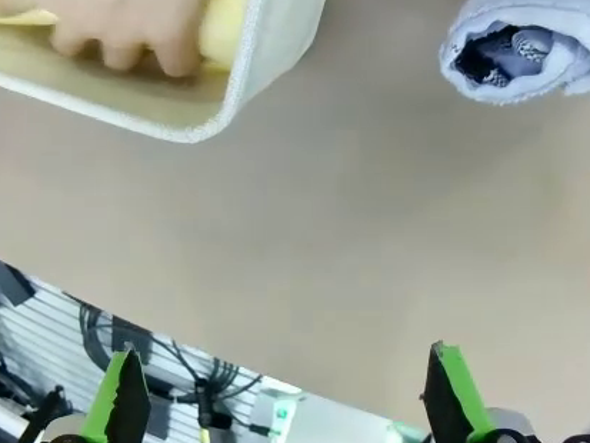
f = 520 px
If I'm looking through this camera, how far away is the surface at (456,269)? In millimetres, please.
Around 370 mm.
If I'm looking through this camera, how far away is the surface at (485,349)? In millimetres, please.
Around 401 mm.
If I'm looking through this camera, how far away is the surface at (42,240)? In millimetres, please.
Around 459 mm.
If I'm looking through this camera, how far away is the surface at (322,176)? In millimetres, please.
Around 357 mm.
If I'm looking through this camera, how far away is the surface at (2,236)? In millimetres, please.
Around 472 mm.
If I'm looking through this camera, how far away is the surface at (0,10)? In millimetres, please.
Around 236 mm.
